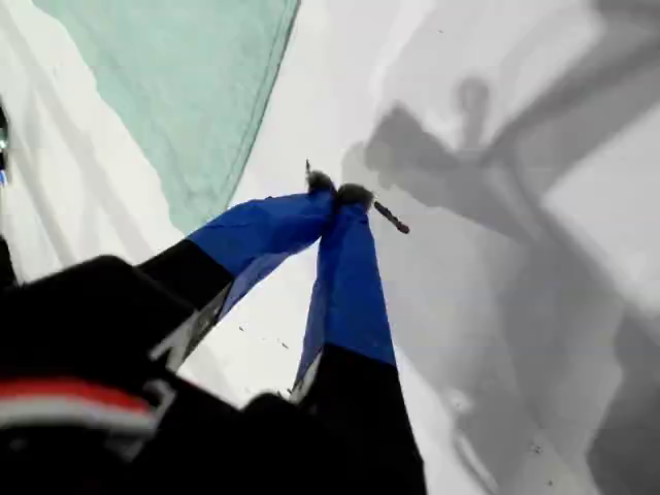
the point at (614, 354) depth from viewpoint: 14 cm
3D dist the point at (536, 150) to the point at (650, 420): 8 cm
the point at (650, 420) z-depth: 13 cm
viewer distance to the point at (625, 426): 14 cm
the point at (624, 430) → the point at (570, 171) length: 7 cm
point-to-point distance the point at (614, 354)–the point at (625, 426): 2 cm
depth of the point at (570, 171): 13 cm
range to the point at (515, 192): 14 cm
